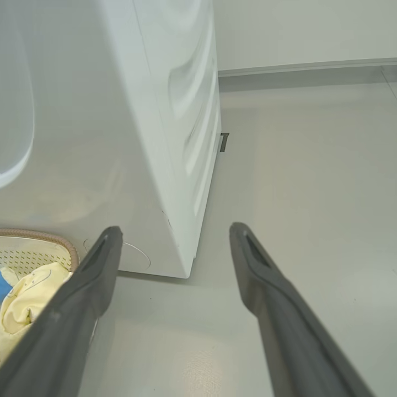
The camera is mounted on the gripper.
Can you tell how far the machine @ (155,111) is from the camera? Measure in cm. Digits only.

25.6

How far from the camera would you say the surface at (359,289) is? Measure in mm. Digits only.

415

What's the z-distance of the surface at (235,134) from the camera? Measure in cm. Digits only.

71.8

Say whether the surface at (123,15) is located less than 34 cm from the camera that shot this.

yes

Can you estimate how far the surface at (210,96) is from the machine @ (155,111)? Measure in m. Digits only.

0.306

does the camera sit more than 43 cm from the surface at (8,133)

no

